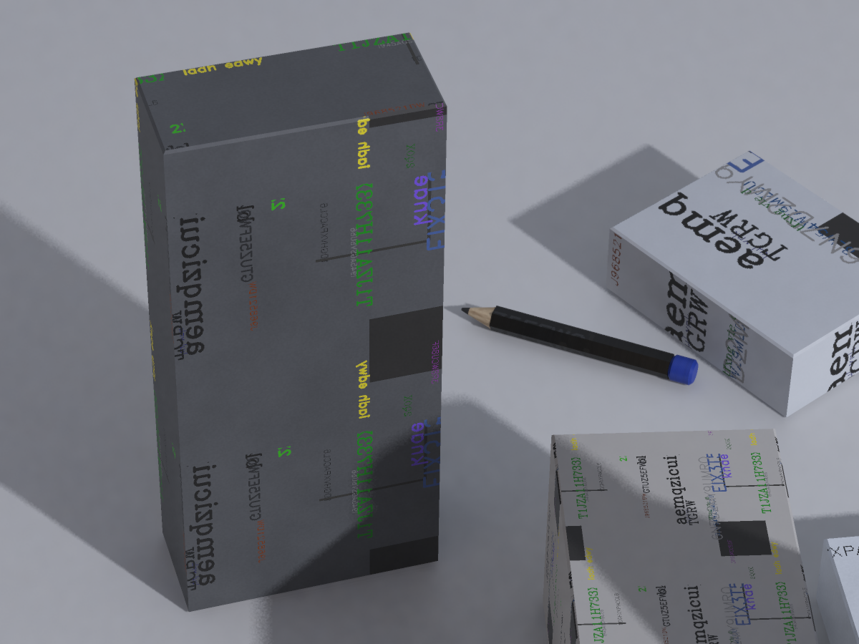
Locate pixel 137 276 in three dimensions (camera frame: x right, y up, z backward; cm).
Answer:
(-10.4, 1.6, -110.6)

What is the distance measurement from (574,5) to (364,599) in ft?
1.106

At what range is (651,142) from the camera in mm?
1169

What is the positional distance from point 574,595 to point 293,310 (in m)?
0.118

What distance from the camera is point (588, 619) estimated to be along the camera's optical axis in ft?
2.892

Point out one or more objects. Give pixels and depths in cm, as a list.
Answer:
- pencil [587,343]: 107.1 cm

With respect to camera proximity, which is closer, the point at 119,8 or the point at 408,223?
the point at 408,223

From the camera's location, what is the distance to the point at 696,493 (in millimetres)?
921

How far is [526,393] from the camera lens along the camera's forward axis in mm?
1062

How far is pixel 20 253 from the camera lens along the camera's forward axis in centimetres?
111.5

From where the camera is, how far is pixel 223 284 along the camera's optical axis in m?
0.898

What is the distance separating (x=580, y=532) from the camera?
2.979 feet

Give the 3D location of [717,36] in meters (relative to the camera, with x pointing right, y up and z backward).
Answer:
(0.113, 0.112, -1.221)

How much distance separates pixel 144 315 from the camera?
109.0cm

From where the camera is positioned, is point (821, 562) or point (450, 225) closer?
point (821, 562)

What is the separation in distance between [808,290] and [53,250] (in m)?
0.271

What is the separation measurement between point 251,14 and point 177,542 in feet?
1.032

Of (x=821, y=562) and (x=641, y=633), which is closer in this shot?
(x=641, y=633)
